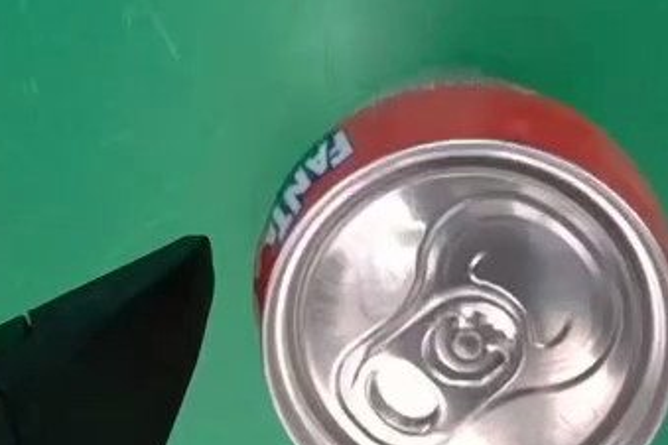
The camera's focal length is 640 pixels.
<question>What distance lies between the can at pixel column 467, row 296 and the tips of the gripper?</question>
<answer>0.6 cm</answer>
